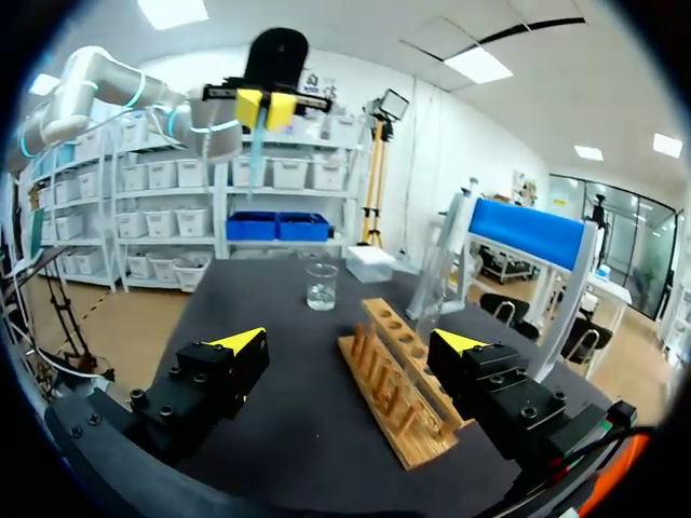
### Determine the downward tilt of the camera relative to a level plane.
19 deg

